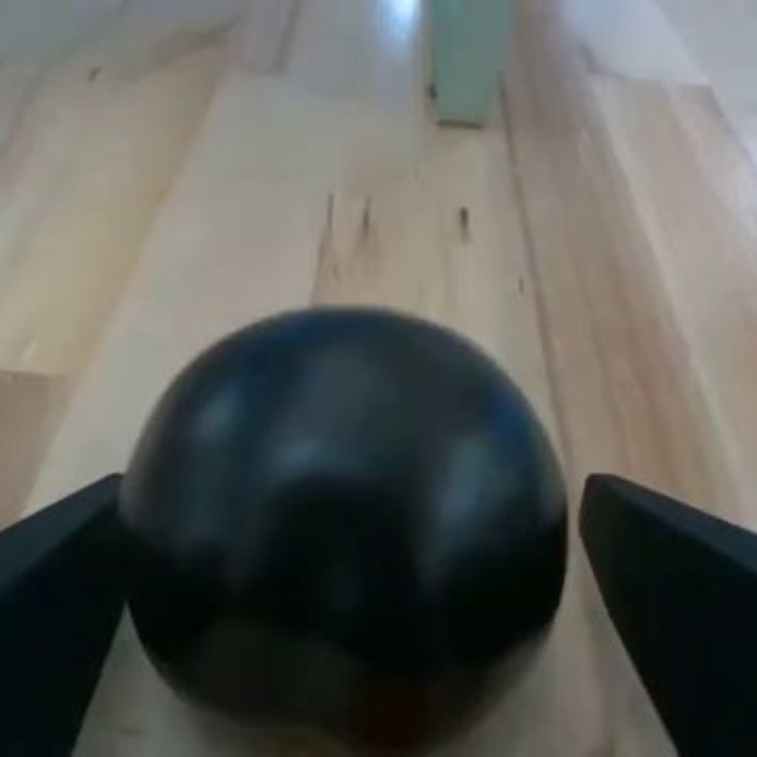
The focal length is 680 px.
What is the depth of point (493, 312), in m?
0.160
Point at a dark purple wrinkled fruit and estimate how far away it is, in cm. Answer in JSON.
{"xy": [341, 495], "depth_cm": 7.3}
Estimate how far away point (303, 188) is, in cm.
19.1
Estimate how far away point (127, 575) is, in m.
0.086
